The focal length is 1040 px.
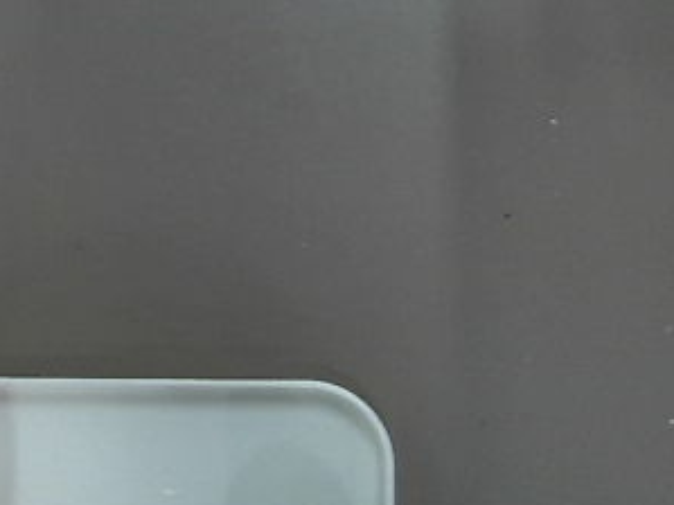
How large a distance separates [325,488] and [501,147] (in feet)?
0.53

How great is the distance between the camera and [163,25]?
459 mm

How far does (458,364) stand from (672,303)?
90 mm

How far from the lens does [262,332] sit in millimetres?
451

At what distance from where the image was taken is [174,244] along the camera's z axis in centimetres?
45.4

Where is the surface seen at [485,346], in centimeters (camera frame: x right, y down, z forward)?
(6.2, 3.9, 44.9)

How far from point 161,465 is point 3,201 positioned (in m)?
0.14

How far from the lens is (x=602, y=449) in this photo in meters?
0.45

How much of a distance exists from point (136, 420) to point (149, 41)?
0.17m

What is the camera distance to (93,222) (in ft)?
1.49

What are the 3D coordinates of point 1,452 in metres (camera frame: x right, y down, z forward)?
(-0.147, 0.088, 0.448)

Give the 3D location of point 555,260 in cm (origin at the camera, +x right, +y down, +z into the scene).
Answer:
(9.1, 0.3, 45.1)

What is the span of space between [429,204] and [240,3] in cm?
12.2

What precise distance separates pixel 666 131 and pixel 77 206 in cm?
25.4

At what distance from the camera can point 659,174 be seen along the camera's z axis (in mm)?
452

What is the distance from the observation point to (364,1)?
1.504 ft

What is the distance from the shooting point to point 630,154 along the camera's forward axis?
45.3 cm

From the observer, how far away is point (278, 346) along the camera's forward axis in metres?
0.45
